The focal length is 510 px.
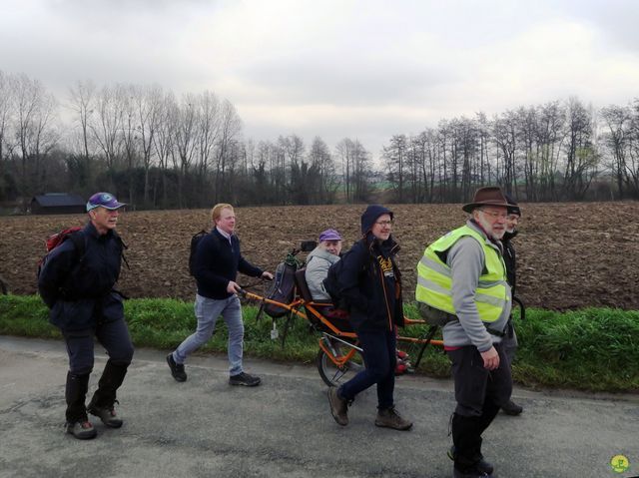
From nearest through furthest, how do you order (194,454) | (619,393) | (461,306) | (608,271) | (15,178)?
(461,306) < (194,454) < (619,393) < (608,271) < (15,178)

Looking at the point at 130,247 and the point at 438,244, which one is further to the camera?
the point at 130,247

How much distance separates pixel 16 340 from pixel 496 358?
6.81 metres

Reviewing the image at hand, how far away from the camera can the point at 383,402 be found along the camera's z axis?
4172 mm

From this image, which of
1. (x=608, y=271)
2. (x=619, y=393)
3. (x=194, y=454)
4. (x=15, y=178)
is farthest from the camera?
(x=15, y=178)

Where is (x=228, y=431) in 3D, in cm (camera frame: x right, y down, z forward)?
(-74, 156, 413)

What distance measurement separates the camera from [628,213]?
22.5 meters

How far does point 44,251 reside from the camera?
595 inches

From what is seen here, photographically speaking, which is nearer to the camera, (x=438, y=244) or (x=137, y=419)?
(x=438, y=244)

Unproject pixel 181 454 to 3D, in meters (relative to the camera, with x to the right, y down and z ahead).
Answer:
(-1.02, 1.59, 3.77)

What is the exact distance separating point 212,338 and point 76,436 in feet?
8.52

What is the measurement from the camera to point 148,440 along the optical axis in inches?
158

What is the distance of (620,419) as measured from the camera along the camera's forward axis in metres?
4.13

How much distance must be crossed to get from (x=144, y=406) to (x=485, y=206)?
11.5ft

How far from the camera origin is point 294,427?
165 inches

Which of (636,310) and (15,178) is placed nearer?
(636,310)

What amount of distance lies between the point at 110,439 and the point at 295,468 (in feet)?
5.20

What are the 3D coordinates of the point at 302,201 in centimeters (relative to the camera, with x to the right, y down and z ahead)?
(-254, -552, 7444)

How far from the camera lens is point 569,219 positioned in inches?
802

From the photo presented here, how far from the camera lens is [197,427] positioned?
4.21m

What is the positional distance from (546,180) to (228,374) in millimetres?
81319

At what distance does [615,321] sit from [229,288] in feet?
13.5

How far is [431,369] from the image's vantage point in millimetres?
5316
